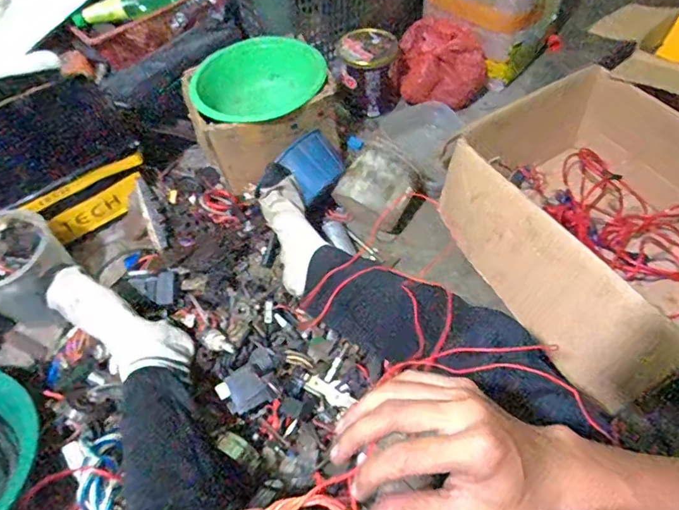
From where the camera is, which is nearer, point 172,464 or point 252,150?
point 172,464

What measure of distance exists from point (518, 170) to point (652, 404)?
47.9cm

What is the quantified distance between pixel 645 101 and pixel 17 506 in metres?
1.21

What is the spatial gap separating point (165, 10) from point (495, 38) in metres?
0.75

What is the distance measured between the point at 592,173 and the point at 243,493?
871 millimetres

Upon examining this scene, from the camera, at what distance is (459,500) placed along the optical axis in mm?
294

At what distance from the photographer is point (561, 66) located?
113.3cm

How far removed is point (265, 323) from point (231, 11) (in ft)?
2.35

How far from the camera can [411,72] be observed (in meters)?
1.17

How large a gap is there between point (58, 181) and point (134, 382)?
0.49 m

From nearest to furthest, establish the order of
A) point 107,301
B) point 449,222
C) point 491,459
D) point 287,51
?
point 491,459, point 107,301, point 449,222, point 287,51

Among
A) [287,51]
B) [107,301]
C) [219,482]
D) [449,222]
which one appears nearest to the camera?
[219,482]

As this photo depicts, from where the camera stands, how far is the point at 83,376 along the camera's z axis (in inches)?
32.75

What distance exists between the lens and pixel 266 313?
875mm

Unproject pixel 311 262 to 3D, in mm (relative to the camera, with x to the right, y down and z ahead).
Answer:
(-49, 13, 868)

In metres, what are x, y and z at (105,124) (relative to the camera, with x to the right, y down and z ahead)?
(-0.467, -0.260, 0.977)

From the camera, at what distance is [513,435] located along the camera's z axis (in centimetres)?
29.9

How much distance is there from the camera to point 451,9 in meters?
1.16

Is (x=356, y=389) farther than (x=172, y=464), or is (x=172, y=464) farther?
(x=356, y=389)

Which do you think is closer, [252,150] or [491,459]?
[491,459]

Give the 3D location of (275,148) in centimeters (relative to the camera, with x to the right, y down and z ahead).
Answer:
(-13.1, -22.0, 100.0)

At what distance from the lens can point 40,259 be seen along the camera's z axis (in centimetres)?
88.5

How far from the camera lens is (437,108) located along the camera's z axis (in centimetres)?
114.8
